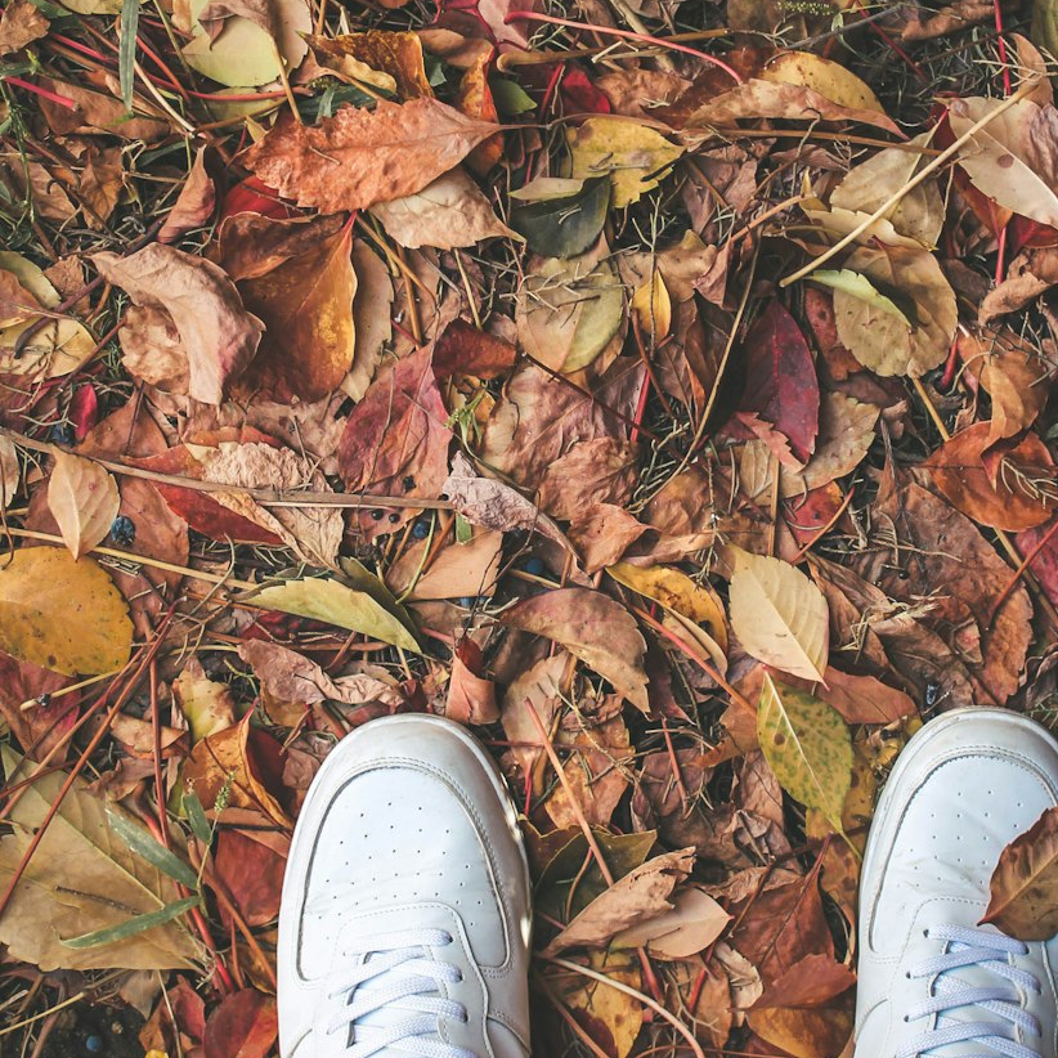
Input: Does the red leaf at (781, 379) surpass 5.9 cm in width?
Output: No
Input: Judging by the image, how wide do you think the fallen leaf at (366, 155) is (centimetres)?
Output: 4.6
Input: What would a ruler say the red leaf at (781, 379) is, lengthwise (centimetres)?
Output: 7.8
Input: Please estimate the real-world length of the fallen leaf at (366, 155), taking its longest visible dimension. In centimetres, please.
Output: 11.5
